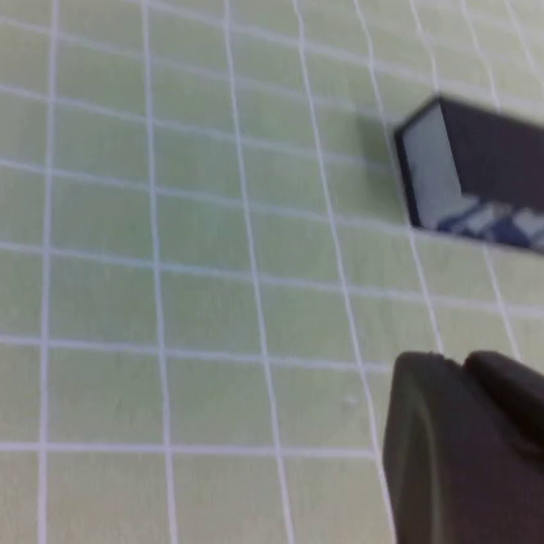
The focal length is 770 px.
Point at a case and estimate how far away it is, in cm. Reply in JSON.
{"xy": [497, 175], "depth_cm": 37.8}
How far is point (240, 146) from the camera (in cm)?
36.1
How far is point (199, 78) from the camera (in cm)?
37.2
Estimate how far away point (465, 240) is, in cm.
39.2
